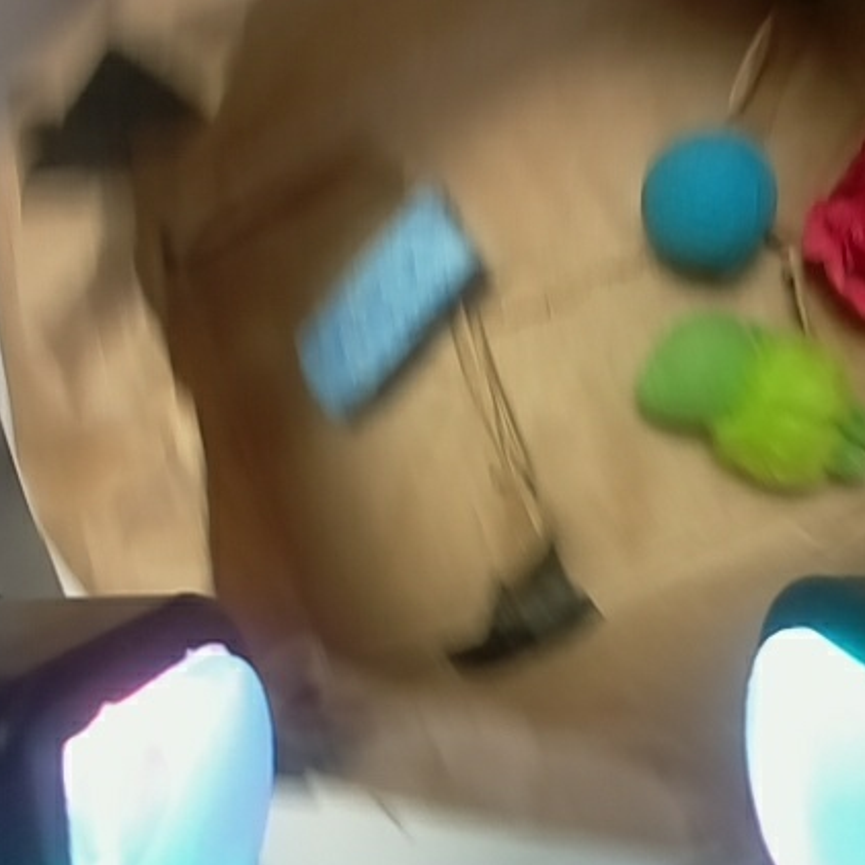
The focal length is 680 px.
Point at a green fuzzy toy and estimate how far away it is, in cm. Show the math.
Position in the image: (773, 401)
Endpoints: (732, 465), (804, 338)
Apparent size = sqrt((804 - 732)^2 + (465 - 338)^2) = 146 px
Physical size: about 4.2 cm
Distance from the camera = focal length * physical size / apparent size = 680 * 4.2 / 146 = 19.6 cm
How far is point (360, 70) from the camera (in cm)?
21.0
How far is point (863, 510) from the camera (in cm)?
20.6
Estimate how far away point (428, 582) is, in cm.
22.1
